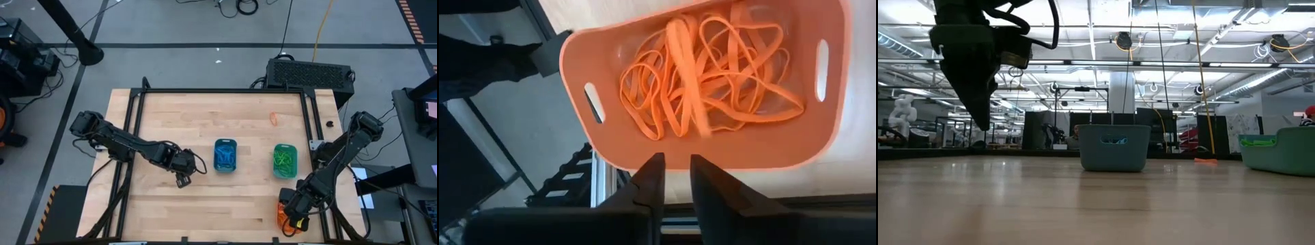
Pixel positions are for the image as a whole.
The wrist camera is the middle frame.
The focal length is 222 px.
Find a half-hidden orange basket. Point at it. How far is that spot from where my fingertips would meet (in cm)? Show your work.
Where the fingertips would meet: at (679, 161), depth: about 10.9 cm
Half-hidden orange basket: at (713, 147), depth: about 16.4 cm
Forward = object depth - fingertip depth = 16.4 - 10.9 = 5.5 cm
Right of the fingertips: about 3.0 cm
Down from the fingertips: about -0.1 cm
Straight-line distance = sqrt(forward^2 + right^2 + down^2) = sqrt(5.5^2 + 3.0^2 + (-0.1)^2) = 6.3 cm
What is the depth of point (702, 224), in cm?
8.6
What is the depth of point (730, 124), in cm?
17.4
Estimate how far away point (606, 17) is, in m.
0.180
